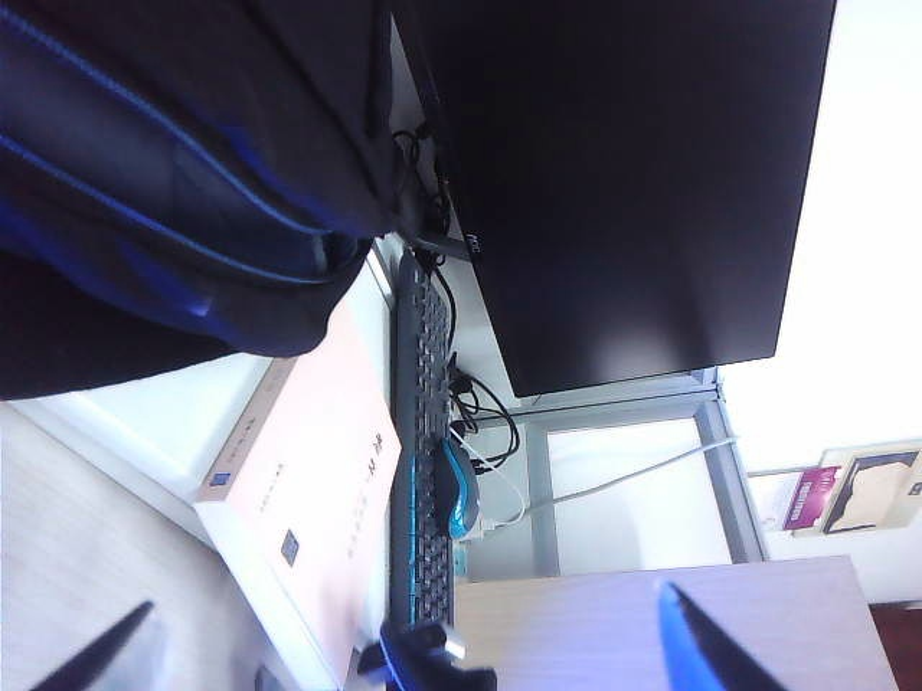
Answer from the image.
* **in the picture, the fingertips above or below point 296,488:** below
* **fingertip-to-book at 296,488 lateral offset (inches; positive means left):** 3.5
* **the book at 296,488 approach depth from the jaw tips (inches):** 8.2
